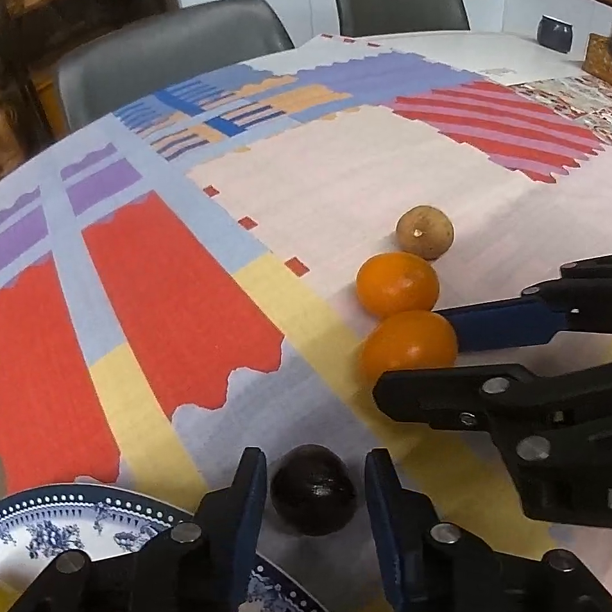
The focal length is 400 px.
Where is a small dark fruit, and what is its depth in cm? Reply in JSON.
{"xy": [310, 492], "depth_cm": 11.4}
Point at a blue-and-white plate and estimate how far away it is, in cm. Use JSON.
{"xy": [11, 541], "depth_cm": 11.5}
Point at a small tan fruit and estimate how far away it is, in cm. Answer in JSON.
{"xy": [424, 231], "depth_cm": 17.9}
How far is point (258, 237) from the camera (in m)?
0.212
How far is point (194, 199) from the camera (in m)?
0.240
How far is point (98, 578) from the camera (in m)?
0.063
